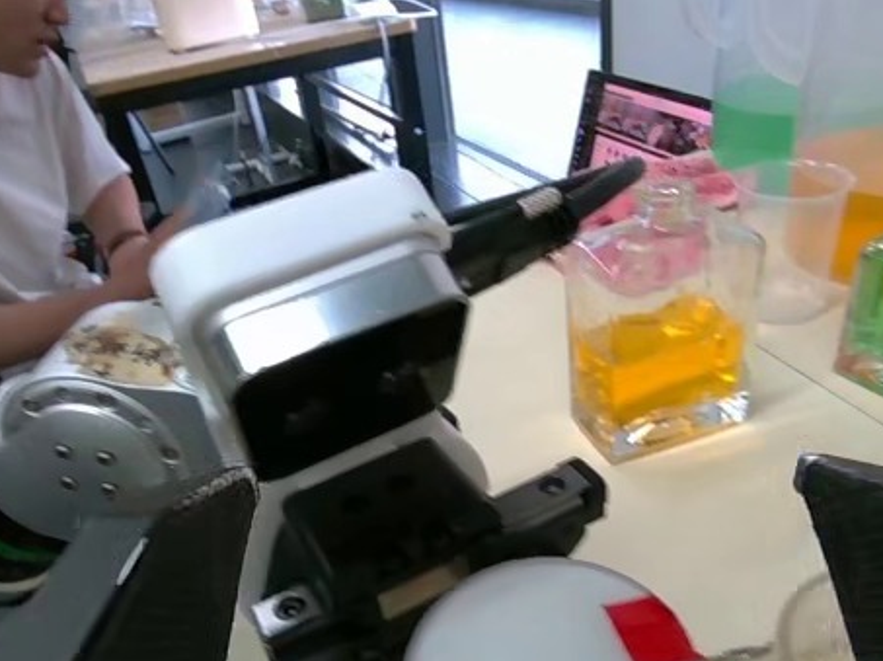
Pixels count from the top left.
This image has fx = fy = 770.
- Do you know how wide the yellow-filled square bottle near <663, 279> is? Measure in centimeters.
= 9.8
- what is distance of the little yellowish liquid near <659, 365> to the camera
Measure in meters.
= 0.407
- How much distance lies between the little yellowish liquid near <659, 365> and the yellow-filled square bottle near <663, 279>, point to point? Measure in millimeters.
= 46
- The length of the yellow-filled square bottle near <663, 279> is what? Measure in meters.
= 0.143
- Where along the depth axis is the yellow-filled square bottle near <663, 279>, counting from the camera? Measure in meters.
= 0.389
